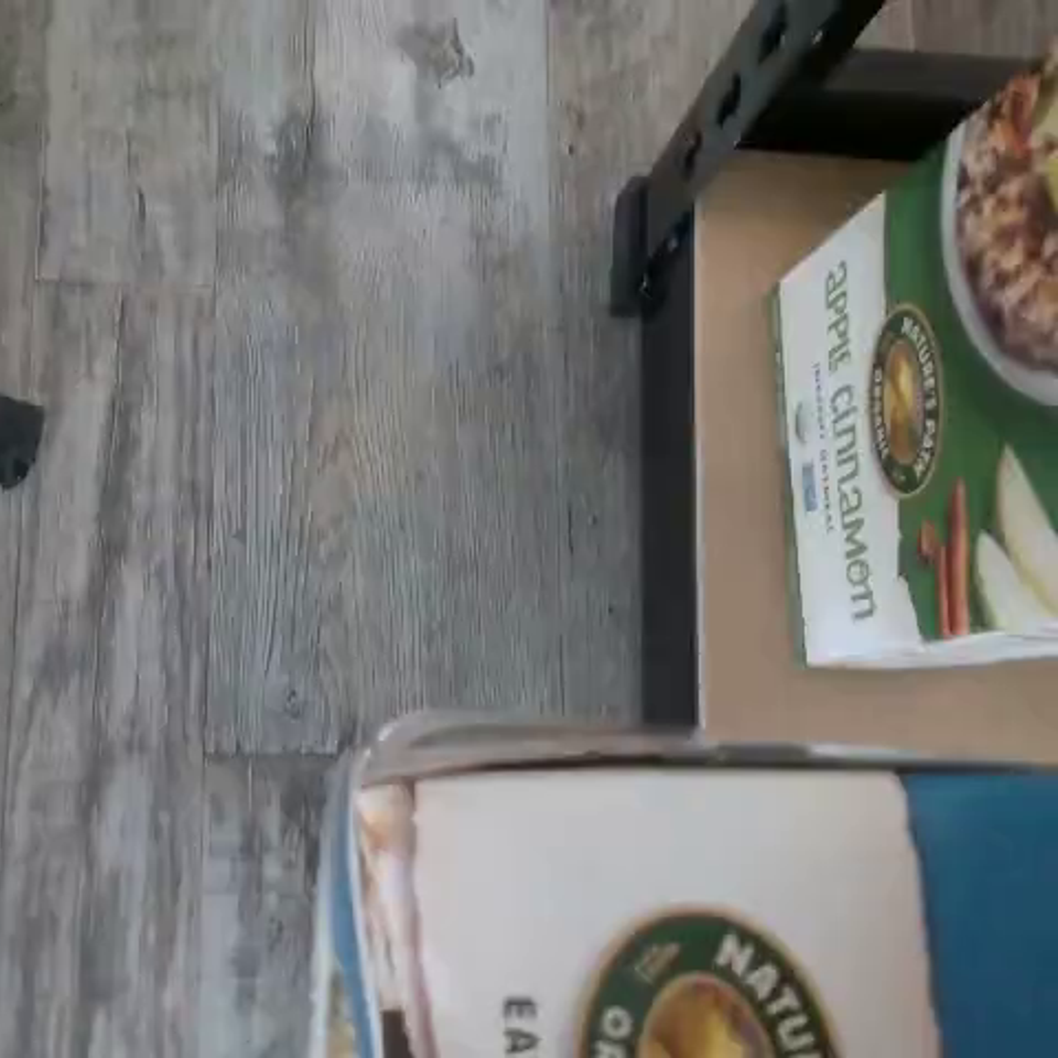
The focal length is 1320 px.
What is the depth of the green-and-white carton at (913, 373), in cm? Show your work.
Actual size ≈ 13.0 cm
Edge pixels: (913, 168), (913, 664)
Apparent size = 664 − 168 = 496 px
Distance from the camera = focal length × actual size / apparent size = 1320 × 13.0 / 496 = 34.6 cm
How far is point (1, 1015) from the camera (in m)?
0.460
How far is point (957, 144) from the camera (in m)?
0.322
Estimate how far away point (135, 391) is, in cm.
50.2
